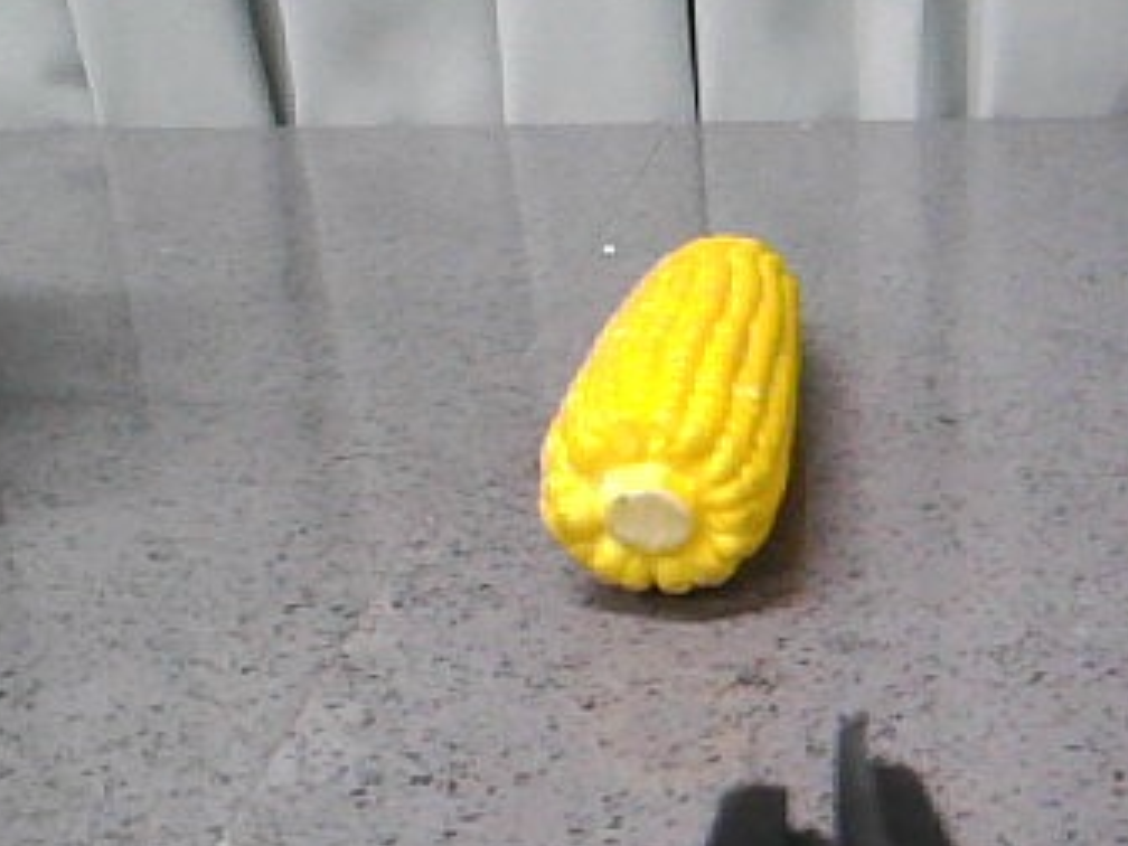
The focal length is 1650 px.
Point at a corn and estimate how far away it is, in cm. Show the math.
Location: (666, 441)
Edge pixels: (567, 403), (794, 423)
Size in pixels = √((794 - 567)² + (423 - 403)²) = 228 px
True size ≈ 4.8 cm
Depth = focal length × true size / size in pixels = 1650 × 4.8 / 228 = 34.7 cm
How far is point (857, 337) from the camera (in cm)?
49.3
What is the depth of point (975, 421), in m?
0.431
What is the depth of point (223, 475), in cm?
41.3
